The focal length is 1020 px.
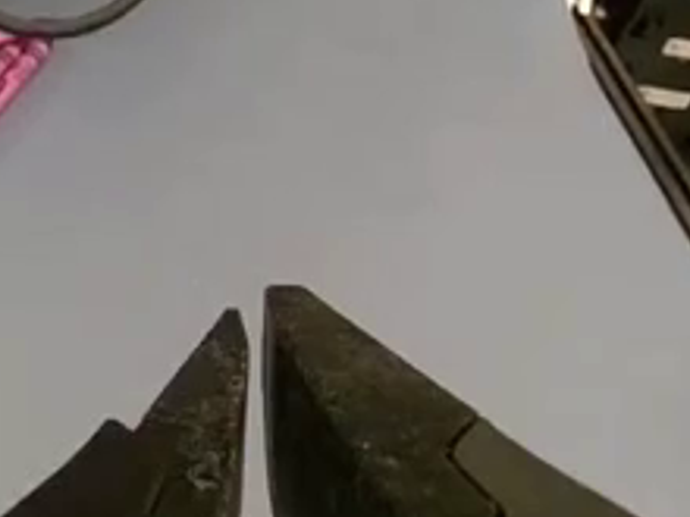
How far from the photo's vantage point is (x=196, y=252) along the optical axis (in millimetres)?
367

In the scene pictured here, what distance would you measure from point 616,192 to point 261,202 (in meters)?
0.174

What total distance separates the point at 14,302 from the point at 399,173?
0.595ft

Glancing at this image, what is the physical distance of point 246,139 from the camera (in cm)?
42.0

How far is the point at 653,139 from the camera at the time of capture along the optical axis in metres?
0.525

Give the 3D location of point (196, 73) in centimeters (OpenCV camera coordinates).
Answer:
(-6.5, -8.1, 43.8)

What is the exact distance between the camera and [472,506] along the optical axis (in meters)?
0.065

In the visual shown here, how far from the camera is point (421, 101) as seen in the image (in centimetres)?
48.2

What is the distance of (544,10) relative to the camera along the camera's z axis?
0.581 m

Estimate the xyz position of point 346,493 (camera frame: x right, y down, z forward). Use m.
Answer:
(0.000, 0.016, 0.074)

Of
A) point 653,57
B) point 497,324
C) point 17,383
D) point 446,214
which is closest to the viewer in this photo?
point 17,383

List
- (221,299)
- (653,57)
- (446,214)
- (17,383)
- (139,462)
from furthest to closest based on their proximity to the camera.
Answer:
(653,57), (446,214), (221,299), (17,383), (139,462)

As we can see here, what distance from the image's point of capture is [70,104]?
39.8cm

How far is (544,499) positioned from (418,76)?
442mm

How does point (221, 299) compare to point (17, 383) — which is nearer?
point (17, 383)

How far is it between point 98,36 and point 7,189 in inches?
4.34

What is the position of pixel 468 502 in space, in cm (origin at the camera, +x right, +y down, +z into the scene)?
(0.7, 1.5, 6.6)

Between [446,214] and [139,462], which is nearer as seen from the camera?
[139,462]

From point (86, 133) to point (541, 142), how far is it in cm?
21.5

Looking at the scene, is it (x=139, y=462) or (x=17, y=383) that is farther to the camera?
(x=17, y=383)

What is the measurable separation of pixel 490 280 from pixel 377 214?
0.049 m

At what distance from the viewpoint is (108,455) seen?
0.222ft

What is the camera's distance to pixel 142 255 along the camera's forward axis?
358mm
